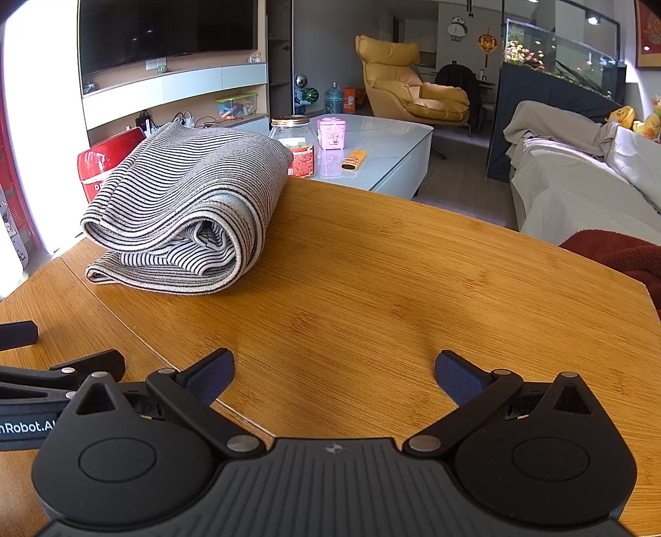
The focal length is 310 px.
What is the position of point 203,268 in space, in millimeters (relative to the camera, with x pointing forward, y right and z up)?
(188, -85, 8)

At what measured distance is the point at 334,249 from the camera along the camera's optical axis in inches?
9.44

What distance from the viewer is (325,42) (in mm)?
2972

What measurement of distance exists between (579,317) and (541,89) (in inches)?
84.17

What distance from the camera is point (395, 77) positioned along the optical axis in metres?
2.10

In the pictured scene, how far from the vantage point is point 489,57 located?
3804 mm

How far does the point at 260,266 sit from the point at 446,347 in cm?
14.0

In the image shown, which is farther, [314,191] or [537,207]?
[537,207]

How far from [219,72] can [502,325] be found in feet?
8.40

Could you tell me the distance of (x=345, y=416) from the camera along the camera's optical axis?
134 mm

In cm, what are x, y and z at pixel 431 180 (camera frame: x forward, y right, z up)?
(181.4, 61.3, 63.3)

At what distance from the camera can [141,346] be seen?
0.524 ft

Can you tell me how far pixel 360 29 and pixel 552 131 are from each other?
366.4 centimetres

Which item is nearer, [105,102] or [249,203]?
[249,203]

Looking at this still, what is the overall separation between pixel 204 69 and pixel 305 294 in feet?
7.88

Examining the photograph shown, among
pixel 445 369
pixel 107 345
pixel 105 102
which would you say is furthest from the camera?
pixel 105 102

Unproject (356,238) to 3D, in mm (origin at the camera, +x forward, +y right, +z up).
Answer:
(253, 18, 35)

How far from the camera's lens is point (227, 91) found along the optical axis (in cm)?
221.3

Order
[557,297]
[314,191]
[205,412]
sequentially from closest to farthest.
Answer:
[205,412] < [557,297] < [314,191]

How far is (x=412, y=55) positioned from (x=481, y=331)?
2848mm

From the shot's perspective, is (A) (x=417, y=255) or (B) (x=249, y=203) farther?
(A) (x=417, y=255)

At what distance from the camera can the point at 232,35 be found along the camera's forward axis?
181.9 cm

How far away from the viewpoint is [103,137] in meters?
1.44
